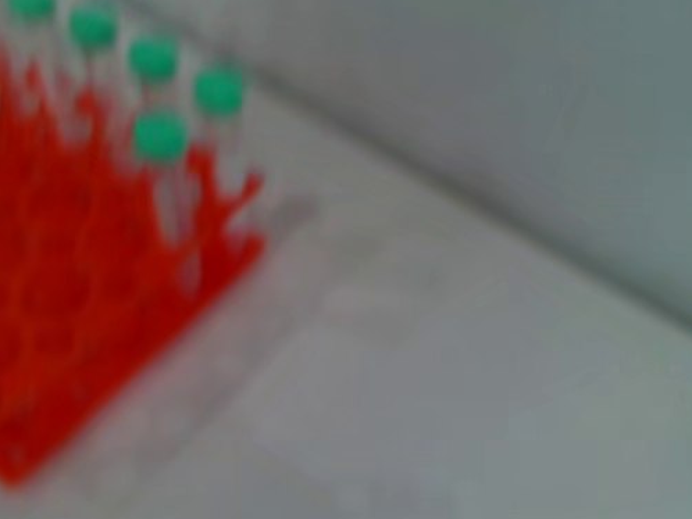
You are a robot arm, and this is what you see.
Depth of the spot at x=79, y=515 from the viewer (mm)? That's 371 millimetres.
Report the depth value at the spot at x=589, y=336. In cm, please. Looks like 45 centimetres.
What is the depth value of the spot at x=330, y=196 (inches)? The camera is 20 inches from the spot at x=330, y=196.
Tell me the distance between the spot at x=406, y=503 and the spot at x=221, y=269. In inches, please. I get 6 inches.
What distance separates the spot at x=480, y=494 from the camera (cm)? It's about 39 centimetres away.
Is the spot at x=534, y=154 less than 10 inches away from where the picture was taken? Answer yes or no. No.
